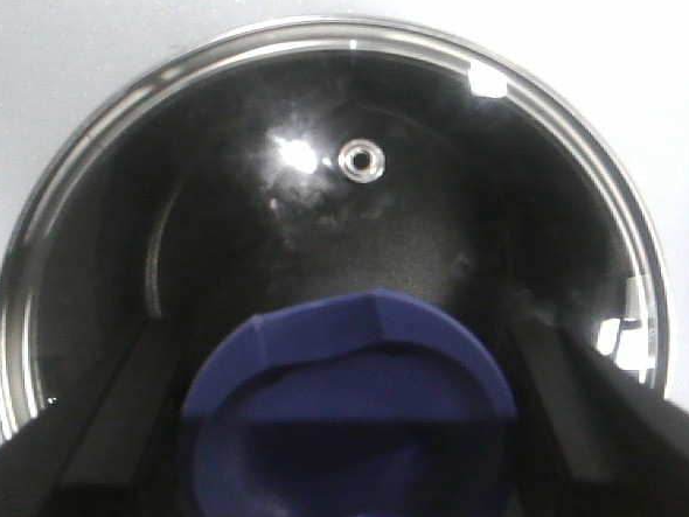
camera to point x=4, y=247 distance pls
22.6cm
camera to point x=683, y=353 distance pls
24.6cm
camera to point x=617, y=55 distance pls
22.2cm
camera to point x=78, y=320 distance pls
16.9cm
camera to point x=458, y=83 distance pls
13.9cm
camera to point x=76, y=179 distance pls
13.8cm
